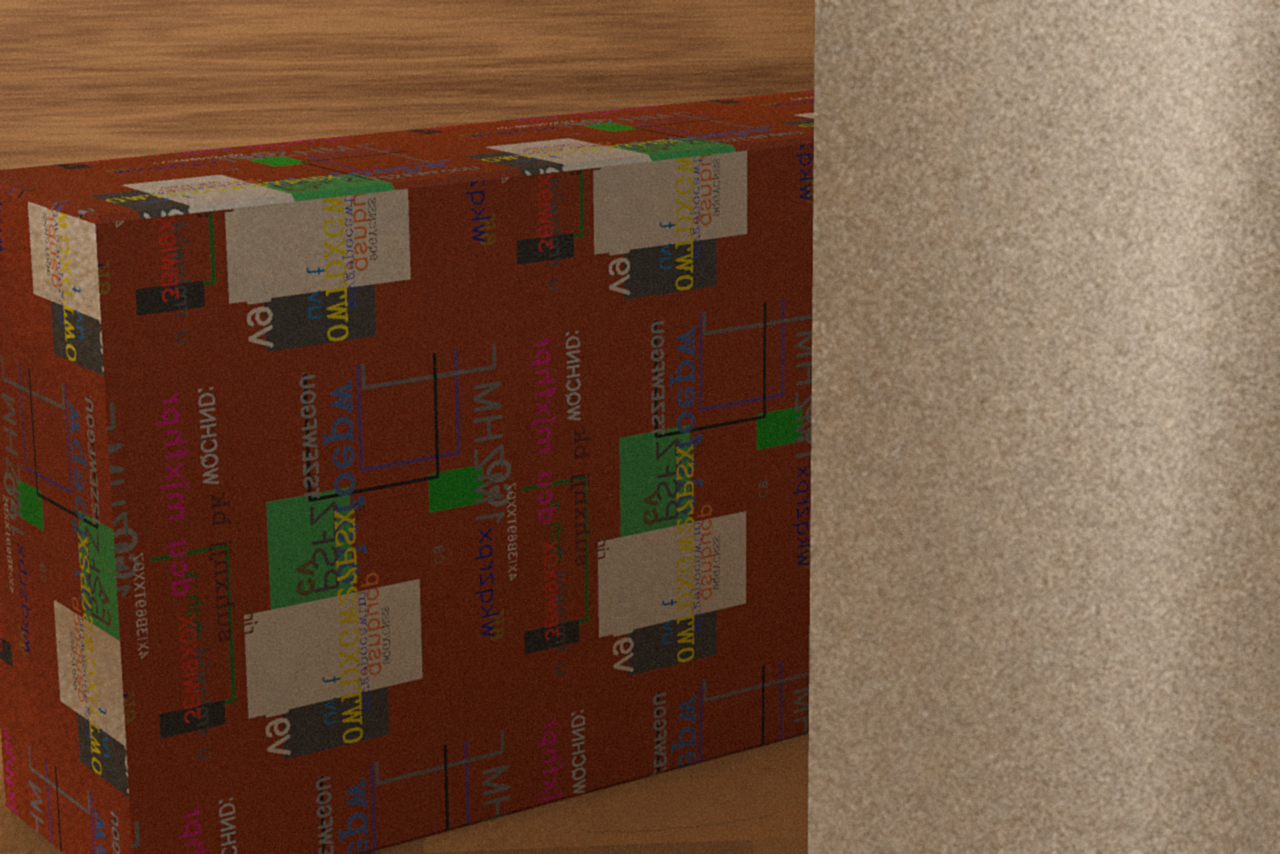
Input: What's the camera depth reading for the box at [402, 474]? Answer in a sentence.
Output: In camera coordinates, the box at [402, 474] has a depth of 33 cm.
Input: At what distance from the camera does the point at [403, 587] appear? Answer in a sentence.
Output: Along the camera's viewing axis, the point at [403, 587] is 33 cm out.
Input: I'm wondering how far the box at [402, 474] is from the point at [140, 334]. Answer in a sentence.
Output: Between the point at [140, 334] and the box at [402, 474], the distance is 4 cm.
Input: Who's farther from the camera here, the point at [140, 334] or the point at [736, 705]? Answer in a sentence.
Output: Of the two, the point at [140, 334] and the point at [736, 705], the farther is the point at [736, 705].
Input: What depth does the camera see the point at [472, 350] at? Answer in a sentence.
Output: Measured from the camera, the point at [472, 350] is 33 cm away.
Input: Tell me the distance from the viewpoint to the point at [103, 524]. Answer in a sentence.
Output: Along the camera's viewing axis, the point at [103, 524] is 31 cm out.
